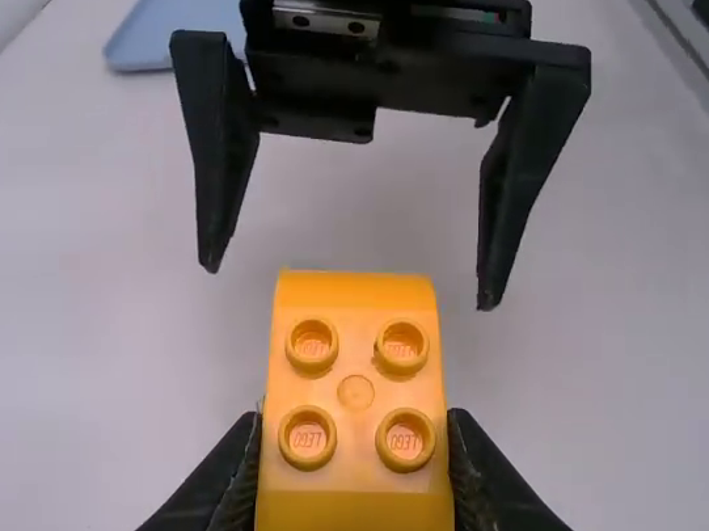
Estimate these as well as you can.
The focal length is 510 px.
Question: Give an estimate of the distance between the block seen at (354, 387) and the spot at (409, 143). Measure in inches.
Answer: 12.7 inches

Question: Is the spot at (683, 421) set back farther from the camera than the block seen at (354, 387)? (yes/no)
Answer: Yes

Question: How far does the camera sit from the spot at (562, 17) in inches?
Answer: 19.5 inches

